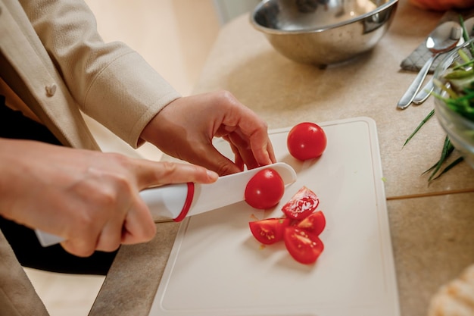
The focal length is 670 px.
- lens-to-whole cherry tomato at (264, 189) distance (centimetres): 65
- the knife depth from viewpoint (centimetres): 65
- camera range to the tomato wedge at (302, 245) (centimetres): 60
